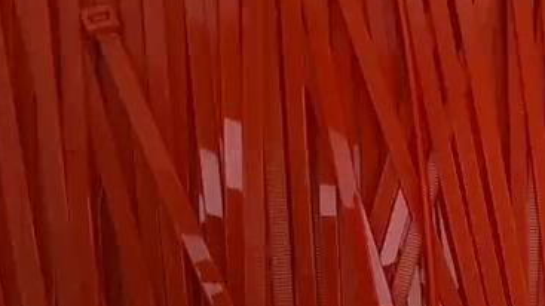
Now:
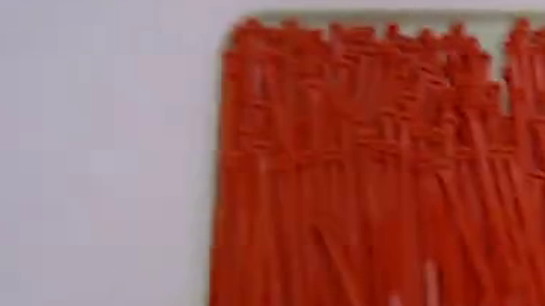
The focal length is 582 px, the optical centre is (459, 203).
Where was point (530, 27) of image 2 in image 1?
out of view
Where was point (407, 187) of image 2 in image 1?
out of view
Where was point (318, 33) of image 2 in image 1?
out of view
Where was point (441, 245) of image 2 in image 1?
[316, 69]
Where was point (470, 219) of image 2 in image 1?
[368, 25]
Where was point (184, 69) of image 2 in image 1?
out of view
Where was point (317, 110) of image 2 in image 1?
out of view
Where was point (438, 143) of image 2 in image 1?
out of view
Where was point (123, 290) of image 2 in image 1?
out of view
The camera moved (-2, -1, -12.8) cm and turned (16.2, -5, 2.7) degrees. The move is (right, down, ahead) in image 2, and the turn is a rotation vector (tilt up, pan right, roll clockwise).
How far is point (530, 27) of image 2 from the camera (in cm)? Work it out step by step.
Match in image 1: out of view, so can't triangulate
Estimated depth ≈ 39.3 cm
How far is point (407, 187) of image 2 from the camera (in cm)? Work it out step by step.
Match in image 1: out of view, so can't triangulate
Estimated depth ≈ 32.6 cm
